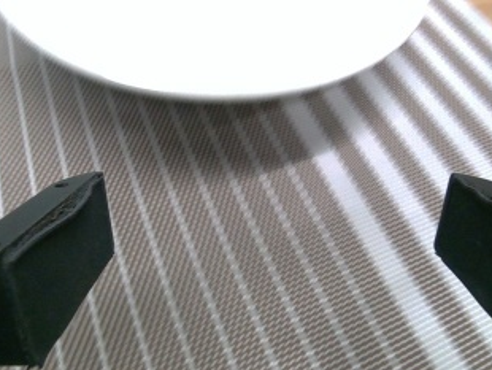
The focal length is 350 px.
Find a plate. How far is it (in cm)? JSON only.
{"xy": [218, 40], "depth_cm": 17.9}
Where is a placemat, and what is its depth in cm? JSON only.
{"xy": [248, 261], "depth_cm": 13.1}
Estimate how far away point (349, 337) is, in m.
0.120
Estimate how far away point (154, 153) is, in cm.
15.0
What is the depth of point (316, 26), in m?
0.183
